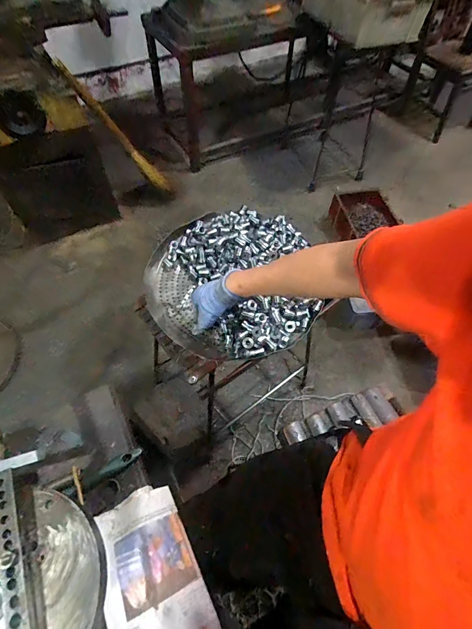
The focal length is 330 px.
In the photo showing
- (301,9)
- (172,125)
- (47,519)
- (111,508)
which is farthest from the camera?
(172,125)

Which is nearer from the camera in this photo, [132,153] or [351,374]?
[351,374]

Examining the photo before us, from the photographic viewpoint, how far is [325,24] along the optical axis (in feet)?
5.335

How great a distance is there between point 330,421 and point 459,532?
44.8 cm

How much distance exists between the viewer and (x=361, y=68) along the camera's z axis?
2207mm

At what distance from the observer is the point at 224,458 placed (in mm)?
1181

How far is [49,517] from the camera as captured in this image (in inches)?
13.34

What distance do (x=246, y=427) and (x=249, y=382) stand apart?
0.581 feet

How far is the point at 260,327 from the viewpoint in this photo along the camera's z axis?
2.062ft

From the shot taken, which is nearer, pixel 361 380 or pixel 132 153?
pixel 361 380

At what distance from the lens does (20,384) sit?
4.480ft

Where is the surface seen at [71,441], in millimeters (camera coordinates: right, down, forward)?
(-252, 194, 505)

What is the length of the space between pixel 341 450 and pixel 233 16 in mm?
2112

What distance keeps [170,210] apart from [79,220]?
48.9 cm

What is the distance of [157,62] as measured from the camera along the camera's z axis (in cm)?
215.3

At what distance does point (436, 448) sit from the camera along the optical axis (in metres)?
0.239

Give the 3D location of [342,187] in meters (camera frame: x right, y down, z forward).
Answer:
(0.672, -0.803, 2.082)

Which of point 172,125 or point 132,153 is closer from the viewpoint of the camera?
point 132,153

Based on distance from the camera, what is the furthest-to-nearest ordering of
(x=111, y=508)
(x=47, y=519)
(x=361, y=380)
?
1. (x=361, y=380)
2. (x=111, y=508)
3. (x=47, y=519)

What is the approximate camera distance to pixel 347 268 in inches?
15.74

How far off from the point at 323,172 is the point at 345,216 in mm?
461

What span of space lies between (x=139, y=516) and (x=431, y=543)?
35.6 cm

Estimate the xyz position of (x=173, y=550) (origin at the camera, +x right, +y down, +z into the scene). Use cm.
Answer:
(-8.2, 31.0, 43.4)
